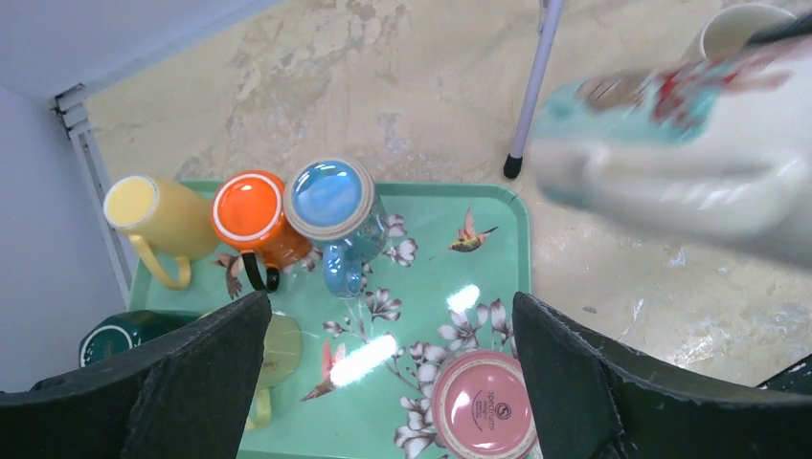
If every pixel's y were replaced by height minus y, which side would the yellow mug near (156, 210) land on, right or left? Left
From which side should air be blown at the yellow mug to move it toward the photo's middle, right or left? Left
